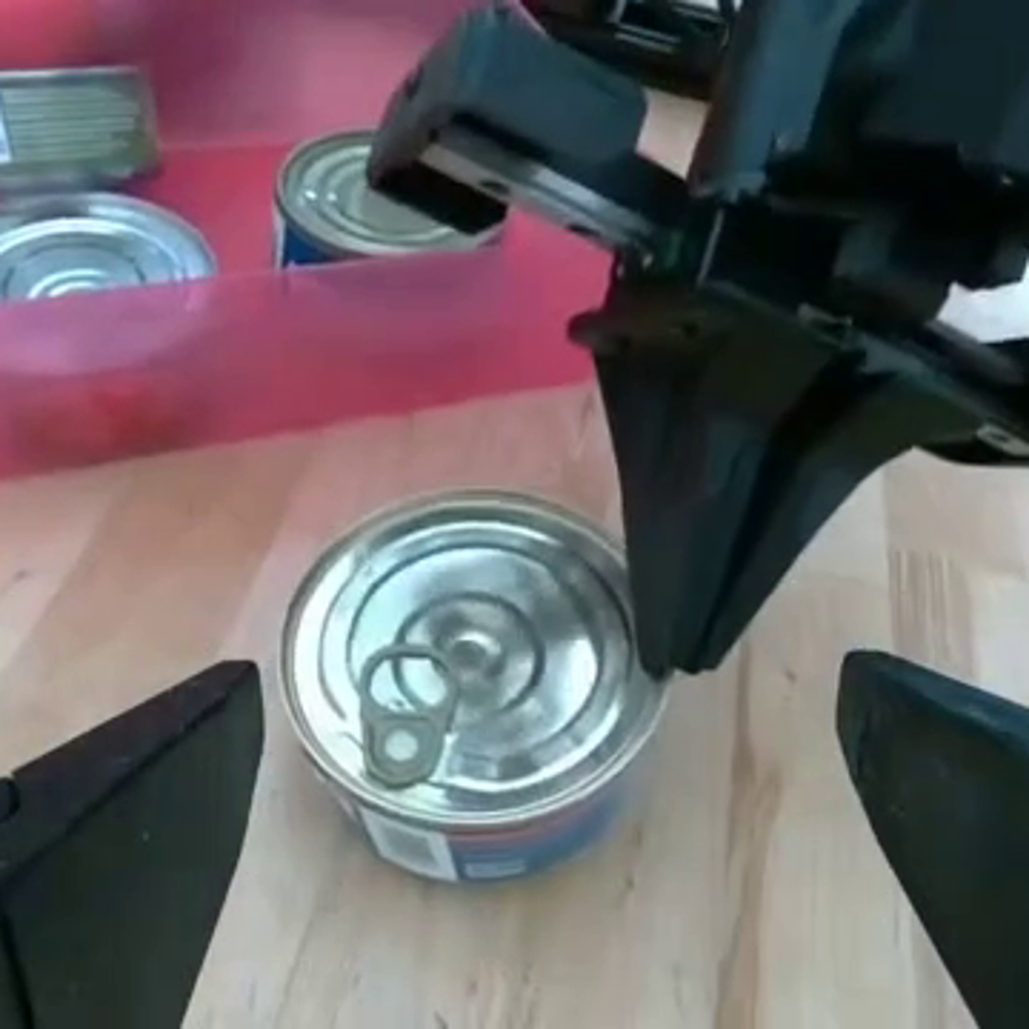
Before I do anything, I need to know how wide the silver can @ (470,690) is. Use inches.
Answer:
2.9 inches
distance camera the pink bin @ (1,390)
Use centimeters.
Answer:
24.0 centimeters
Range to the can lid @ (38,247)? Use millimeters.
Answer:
281 millimeters
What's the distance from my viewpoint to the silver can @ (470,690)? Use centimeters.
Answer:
19.8 centimeters
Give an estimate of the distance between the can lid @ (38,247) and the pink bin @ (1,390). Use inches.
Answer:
2.6 inches
